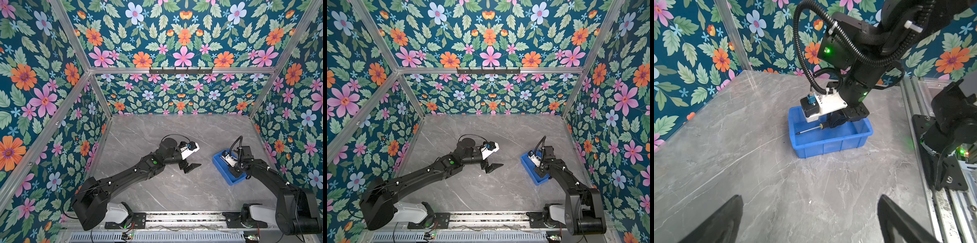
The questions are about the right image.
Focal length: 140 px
What is the forward (approach-axis) distance from the jaw tips to the screwdriver at pixel (810, 129)?
a: 1.514 meters
b: 0.303 meters
c: 0.885 meters
d: 0.518 meters
Answer:
b
How far left/right must the TCP travel to sit in line with the bin at pixel (826, 146)?
a: left 0.040 meters
b: right 0.040 meters
Answer:
b
Along the approach axis only, how far from the fingertips to the bin at pixel (826, 146)?
a: 0.224 meters
b: 0.419 meters
c: 0.782 meters
Answer:
a
